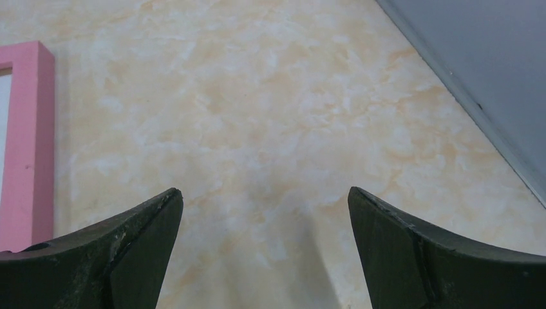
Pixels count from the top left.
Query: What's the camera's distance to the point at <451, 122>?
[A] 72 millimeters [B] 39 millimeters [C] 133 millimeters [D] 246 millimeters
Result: D
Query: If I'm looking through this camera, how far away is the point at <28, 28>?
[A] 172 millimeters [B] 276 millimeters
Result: B
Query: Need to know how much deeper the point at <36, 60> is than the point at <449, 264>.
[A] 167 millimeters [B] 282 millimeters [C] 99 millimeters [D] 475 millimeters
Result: A
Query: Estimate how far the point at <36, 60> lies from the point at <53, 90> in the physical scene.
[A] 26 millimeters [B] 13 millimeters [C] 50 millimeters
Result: A
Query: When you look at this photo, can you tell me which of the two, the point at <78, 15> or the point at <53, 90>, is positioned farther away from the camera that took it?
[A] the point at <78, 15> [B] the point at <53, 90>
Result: A
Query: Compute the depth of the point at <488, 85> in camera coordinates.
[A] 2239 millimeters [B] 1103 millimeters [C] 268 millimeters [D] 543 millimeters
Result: C
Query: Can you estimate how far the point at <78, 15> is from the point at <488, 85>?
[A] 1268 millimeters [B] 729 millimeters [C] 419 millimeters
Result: C
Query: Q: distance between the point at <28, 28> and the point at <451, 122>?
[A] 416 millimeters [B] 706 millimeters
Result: A
